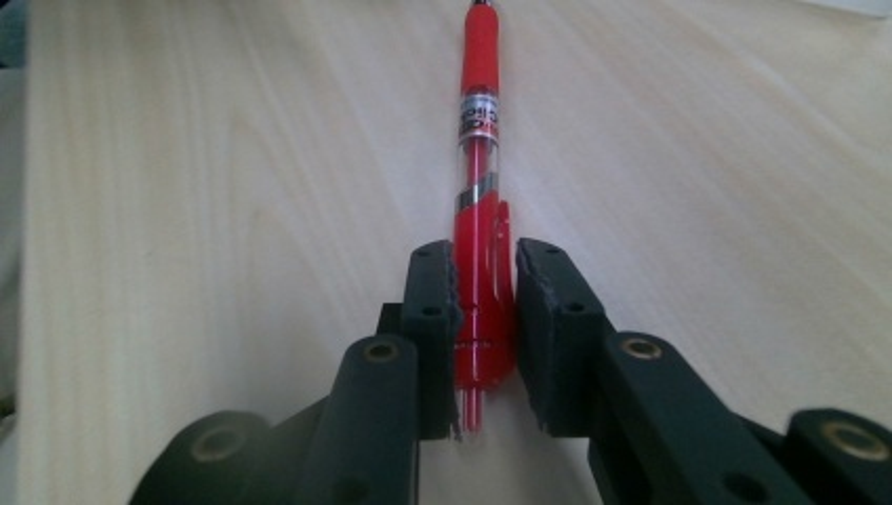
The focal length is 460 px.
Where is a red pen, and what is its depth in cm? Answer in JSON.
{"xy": [484, 341], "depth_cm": 9.1}
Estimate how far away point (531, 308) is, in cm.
8.3
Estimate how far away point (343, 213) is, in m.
0.132
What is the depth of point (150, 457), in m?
0.105
